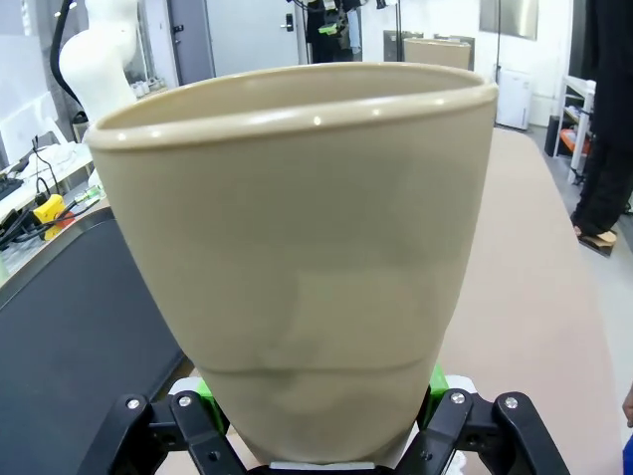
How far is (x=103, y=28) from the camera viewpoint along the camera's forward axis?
50.8 centimetres

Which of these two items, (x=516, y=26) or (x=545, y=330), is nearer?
(x=545, y=330)

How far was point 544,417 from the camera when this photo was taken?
0.16 meters

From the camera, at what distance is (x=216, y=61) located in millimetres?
3820

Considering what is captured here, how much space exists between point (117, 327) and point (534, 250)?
36.2cm

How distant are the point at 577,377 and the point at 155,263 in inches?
9.71

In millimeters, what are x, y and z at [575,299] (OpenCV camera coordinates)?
(209, 49, 236)

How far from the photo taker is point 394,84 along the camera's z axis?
0.10 metres

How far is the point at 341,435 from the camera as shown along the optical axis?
8.4cm

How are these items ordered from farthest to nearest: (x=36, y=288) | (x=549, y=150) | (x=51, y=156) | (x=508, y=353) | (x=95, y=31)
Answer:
(x=549, y=150) > (x=51, y=156) > (x=95, y=31) > (x=36, y=288) > (x=508, y=353)

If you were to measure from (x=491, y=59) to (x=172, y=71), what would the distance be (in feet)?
12.51

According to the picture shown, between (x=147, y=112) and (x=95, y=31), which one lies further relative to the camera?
(x=95, y=31)

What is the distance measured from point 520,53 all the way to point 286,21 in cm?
244.8

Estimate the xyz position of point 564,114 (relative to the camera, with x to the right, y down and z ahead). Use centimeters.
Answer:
(201.3, -102.1, 233.5)

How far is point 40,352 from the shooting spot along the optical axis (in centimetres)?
22.2

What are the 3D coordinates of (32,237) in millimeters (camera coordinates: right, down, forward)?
(-620, -4, 617)

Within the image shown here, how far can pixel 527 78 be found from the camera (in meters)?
2.84

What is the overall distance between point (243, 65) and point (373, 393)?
4.32 m

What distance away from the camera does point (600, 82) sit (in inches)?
50.79

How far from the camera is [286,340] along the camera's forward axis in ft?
0.21

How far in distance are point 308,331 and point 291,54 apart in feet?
13.44

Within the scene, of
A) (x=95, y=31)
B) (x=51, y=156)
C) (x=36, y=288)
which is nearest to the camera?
(x=36, y=288)

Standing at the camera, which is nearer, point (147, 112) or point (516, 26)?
point (147, 112)
